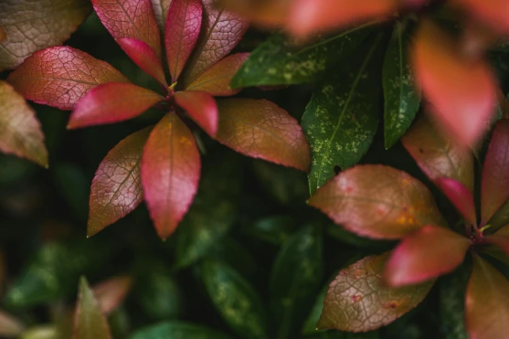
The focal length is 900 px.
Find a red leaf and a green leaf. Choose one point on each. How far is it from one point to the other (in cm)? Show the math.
Red leaf: at (376, 202), depth ≈ 33.6 cm
Green leaf: at (344, 118), depth ≈ 35.8 cm
Difference in the image plane ≈ 3.2 cm
Depth difference = 35.8 − 33.6 = 2.2 cm
Distance = √(difference in the image plane² + depth difference²) = √(3.2² + 2.2²) = 3.9 cm
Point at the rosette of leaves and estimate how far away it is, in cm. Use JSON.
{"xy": [178, 97], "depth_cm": 34.0}
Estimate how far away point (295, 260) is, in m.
0.408
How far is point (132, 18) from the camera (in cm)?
35.9
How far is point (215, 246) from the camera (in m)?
0.427
